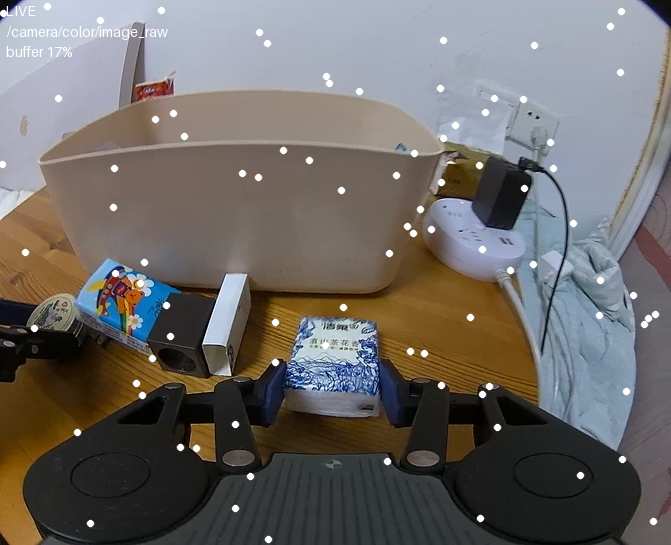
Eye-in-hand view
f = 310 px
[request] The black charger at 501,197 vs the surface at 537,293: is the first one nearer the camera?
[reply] Yes.
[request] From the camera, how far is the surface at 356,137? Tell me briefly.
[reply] About 316 mm from the camera.
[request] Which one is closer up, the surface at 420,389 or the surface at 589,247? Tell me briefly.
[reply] Closer: the surface at 420,389
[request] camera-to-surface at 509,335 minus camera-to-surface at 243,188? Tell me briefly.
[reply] The surface at 509,335 sits 76 mm further back.
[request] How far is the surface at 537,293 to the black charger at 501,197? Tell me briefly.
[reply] About 195 mm.
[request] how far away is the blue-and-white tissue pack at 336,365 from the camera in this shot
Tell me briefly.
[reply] The blue-and-white tissue pack at 336,365 sits about 138 mm away.
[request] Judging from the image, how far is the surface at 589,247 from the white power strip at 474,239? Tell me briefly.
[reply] I get 371 mm.
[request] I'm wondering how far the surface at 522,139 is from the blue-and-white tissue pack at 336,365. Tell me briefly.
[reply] Around 581 mm, point to point.
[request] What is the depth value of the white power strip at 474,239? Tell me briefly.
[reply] Roughly 273 mm.
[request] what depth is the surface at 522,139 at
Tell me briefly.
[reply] Close to 462 mm.
